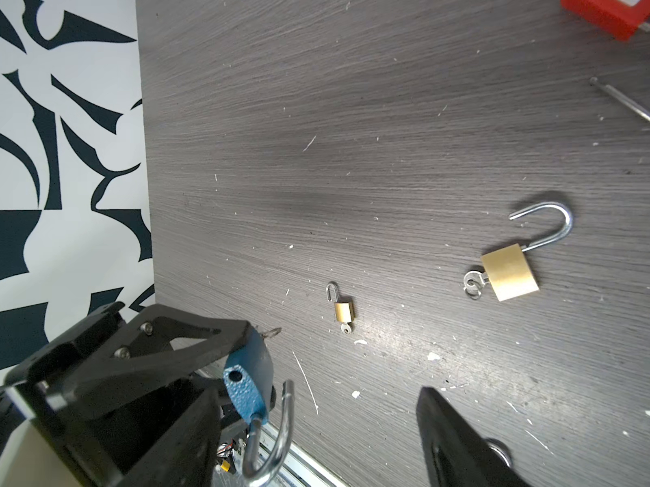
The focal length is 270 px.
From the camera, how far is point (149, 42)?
493 millimetres

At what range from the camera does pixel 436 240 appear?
242mm

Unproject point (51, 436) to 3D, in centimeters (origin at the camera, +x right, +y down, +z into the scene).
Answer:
(-13.3, 8.8, 12.9)

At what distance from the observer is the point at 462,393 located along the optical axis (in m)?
0.243

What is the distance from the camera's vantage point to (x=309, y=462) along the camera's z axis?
0.365 m

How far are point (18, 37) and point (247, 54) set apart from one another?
16.55 inches

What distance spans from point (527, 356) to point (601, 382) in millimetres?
41

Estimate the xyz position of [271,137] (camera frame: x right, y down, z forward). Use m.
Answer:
(-0.068, -0.125, 0.345)

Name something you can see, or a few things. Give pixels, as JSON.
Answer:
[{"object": "unidentifiable metal ring", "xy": [499, 453]}, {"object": "key", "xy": [271, 333]}]

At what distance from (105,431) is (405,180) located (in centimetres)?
26.1

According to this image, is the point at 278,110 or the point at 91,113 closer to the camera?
the point at 278,110

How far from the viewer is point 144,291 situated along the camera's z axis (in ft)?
2.143

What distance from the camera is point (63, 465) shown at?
0.434ft

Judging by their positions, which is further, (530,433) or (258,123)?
(258,123)

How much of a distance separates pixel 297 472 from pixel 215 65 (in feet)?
1.824

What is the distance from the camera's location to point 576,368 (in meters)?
0.196

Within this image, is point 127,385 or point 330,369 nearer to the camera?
point 127,385

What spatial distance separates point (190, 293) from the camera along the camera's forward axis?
507mm
